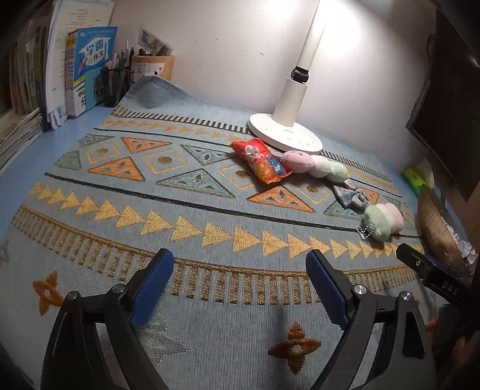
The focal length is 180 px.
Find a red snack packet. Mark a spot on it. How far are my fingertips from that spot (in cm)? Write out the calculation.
Where the fingertips would meet: pixel (237, 248), depth ≈ 13.1 cm
Red snack packet: pixel (267, 167), depth ≈ 20.7 cm
Ahead = object depth - fingertip depth = 20.7 - 13.1 = 7.6 cm
Right of the fingertips ≈ 3.4 cm
Down from the fingertips ≈ -7.3 cm
Straight-line distance = √(ahead² + right² + down²) = √(7.6² + 3.4² + (-7.3)²) = 11.1 cm
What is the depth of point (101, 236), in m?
0.121
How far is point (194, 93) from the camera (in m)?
0.362
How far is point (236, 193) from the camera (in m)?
0.195
